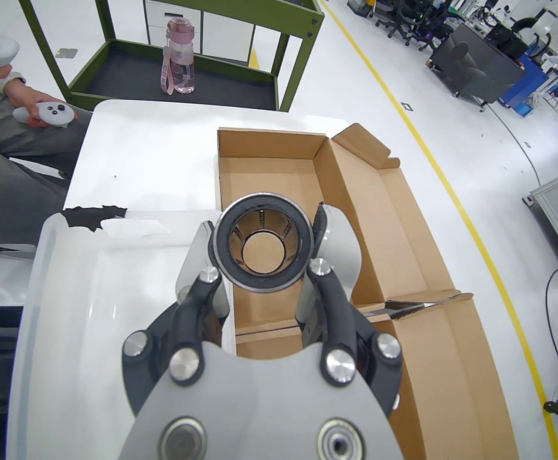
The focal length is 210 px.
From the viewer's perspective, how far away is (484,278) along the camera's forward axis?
127.3 centimetres

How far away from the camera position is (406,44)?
306.7 cm

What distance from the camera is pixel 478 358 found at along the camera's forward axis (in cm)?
34.2

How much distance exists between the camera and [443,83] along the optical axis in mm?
2684

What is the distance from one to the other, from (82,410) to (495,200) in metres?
2.738

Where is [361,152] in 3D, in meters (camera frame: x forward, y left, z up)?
(0.464, -0.201, 0.155)

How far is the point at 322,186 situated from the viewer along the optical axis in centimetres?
42.8

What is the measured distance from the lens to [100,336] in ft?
0.842

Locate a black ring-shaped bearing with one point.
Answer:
[224,261]

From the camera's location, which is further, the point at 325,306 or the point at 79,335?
the point at 79,335

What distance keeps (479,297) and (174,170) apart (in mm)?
1763

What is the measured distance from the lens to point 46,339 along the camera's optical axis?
22.9cm

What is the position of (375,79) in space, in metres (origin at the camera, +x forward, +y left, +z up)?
(2.094, -1.084, 1.479)

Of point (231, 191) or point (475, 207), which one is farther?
point (475, 207)

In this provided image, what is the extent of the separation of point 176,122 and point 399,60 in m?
3.477

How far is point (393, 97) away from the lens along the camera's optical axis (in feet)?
6.642

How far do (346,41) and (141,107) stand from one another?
3.012 m

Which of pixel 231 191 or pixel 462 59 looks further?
pixel 462 59
